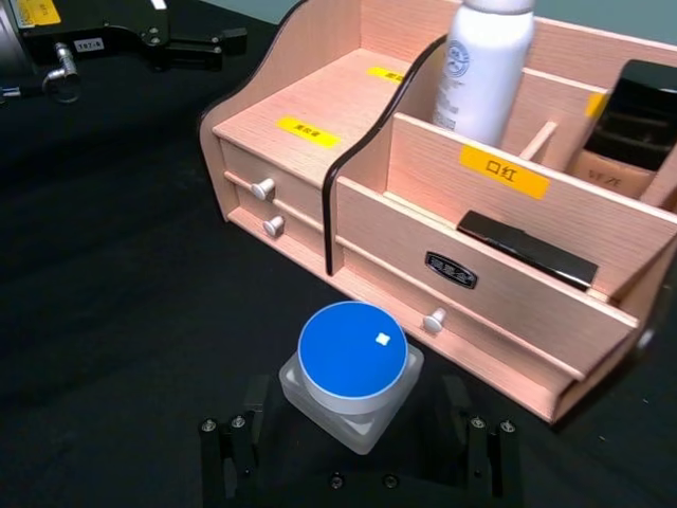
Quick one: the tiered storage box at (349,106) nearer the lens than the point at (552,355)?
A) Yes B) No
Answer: B
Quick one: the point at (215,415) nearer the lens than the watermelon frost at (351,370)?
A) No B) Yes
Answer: A
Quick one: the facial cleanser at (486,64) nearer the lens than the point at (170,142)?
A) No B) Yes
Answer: B
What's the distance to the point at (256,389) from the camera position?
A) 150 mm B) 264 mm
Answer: A
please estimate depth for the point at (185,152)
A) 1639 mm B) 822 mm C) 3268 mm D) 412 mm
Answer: D
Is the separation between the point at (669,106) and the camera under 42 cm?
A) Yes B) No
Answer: A
